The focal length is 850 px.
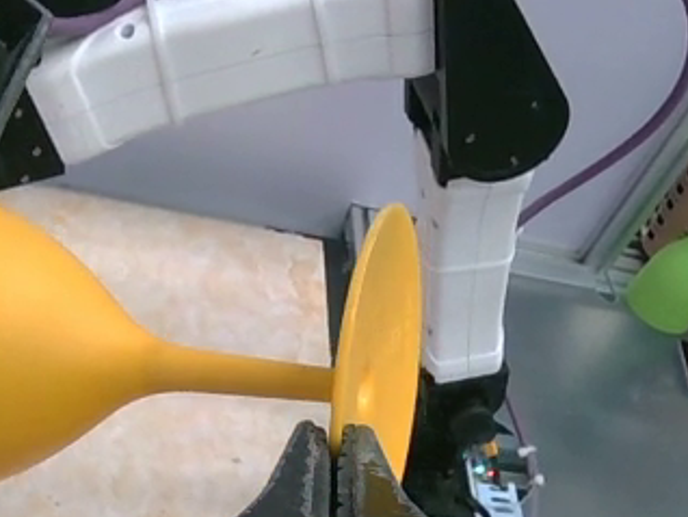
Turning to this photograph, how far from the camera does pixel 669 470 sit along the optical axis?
79.5 centimetres

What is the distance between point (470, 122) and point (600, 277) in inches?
24.87

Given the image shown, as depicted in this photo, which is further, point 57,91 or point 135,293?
point 135,293

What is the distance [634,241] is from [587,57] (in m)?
0.310

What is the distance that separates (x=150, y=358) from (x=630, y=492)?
69.0 cm

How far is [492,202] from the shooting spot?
0.468 metres

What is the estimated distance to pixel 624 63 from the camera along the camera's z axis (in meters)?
0.844

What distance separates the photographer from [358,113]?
866mm

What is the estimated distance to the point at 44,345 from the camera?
6.64 inches

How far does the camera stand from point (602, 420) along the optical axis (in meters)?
0.820

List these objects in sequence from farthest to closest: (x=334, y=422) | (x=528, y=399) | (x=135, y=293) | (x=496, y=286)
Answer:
1. (x=528, y=399)
2. (x=135, y=293)
3. (x=496, y=286)
4. (x=334, y=422)

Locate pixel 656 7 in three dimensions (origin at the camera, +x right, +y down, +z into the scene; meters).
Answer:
(0.288, -0.230, 0.804)

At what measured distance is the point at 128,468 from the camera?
2.074 ft

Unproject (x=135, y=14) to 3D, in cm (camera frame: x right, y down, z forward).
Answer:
(-8.9, -10.3, 36.8)

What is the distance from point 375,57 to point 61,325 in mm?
252

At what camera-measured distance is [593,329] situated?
3.016 feet

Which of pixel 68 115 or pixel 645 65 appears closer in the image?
pixel 68 115

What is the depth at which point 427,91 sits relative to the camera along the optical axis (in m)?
0.436

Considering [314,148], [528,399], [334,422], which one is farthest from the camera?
[314,148]

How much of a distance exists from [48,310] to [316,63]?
241 millimetres

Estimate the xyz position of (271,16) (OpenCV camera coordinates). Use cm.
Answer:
(-3.1, -10.3, 37.1)

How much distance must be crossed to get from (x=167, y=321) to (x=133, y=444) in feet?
0.440

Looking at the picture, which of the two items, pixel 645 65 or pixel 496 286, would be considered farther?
pixel 645 65
